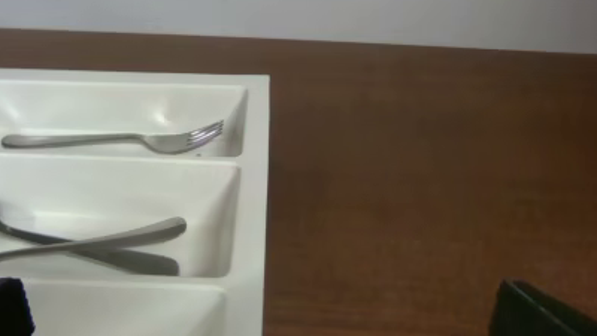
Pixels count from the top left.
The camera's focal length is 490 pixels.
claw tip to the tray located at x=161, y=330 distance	178 mm.
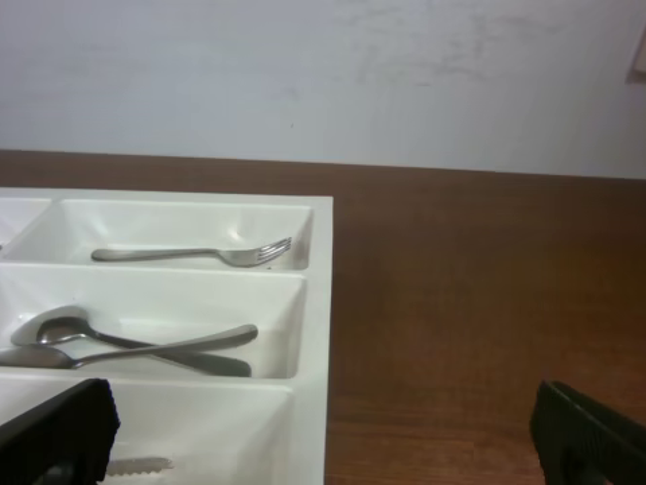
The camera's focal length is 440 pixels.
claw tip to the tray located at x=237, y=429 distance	179 mm.
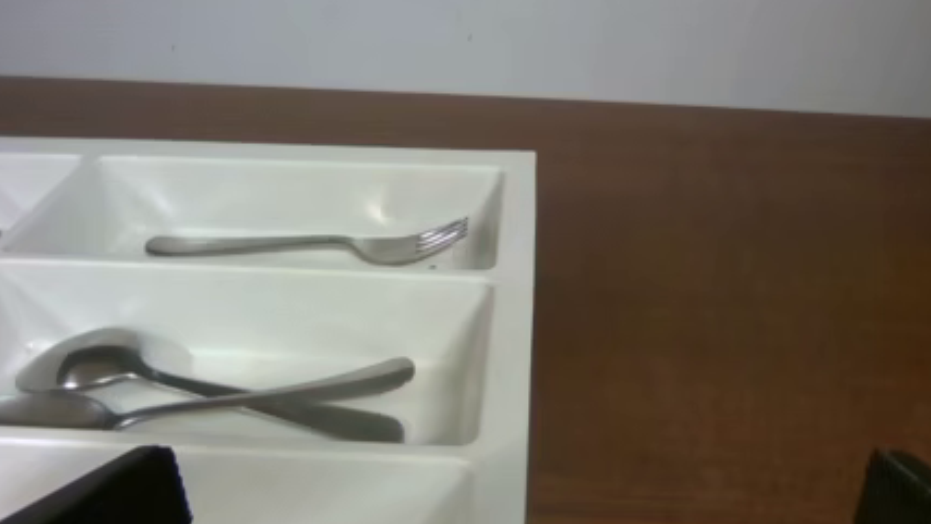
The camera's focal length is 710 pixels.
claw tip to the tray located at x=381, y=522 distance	178 mm.
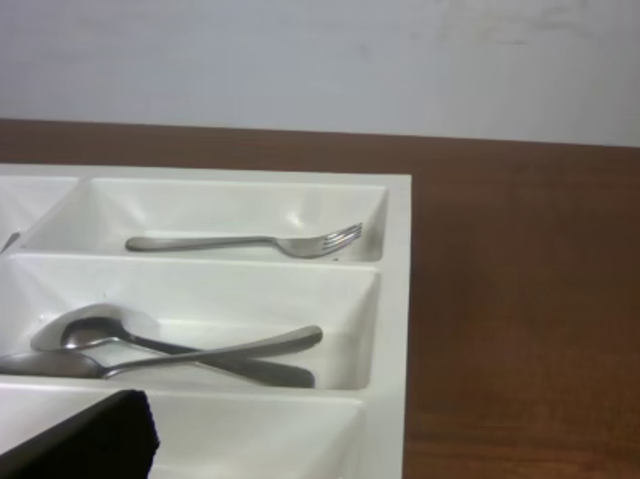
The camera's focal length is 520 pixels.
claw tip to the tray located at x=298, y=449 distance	179 mm.
